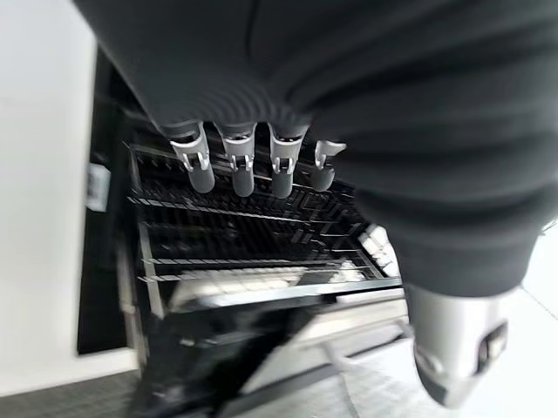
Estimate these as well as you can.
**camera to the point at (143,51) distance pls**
2.4 inches

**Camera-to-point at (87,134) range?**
10.6 inches

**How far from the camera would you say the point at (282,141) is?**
5.6 inches

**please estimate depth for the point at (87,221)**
13.4 inches

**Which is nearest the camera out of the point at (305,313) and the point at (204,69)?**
The point at (204,69)

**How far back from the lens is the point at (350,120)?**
2.5 inches

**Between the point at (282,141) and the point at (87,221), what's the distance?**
12.5 inches

